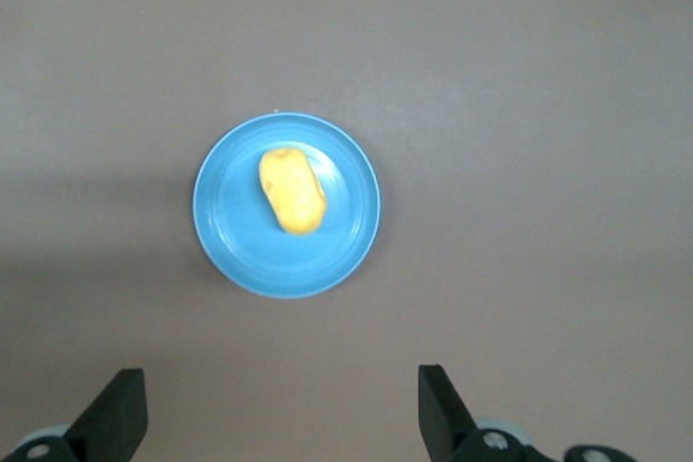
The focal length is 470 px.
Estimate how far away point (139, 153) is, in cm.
50.0
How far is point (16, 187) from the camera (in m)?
0.50
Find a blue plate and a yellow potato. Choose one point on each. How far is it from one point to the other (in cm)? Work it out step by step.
Blue plate: pixel (277, 263), depth: about 51.5 cm
Yellow potato: pixel (292, 189), depth: about 47.8 cm
Offset across the image: about 8.3 cm
Depth offset = 51.5 - 47.8 = 3.7 cm
Distance = sqrt(offset across the image^2 + depth offset^2) = sqrt(8.3^2 + 3.7^2) = 9.1 cm
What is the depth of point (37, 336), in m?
0.52
